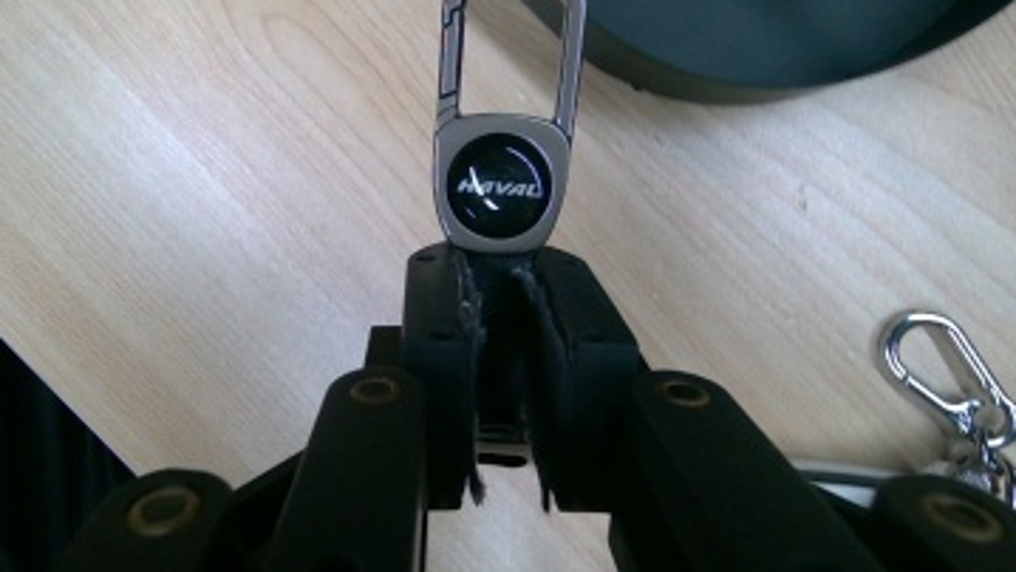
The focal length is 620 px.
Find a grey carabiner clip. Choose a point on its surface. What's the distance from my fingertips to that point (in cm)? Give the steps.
Where the fingertips would meet: at (489, 310), depth ≈ 11.2 cm
Grey carabiner clip: at (960, 412), depth ≈ 17.9 cm
Forward = object depth - fingertip depth = 17.9 - 11.2 = 6.7 cm
Right of the fingertips ≈ 14.4 cm
Down from the fingertips ≈ 3.4 cm
Distance = √(forward² + right² + down²) = √(6.7² + 14.4² + 3.4²) = 16.2 cm
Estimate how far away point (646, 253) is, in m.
0.18
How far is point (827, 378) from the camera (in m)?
0.18
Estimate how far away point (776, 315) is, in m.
0.18
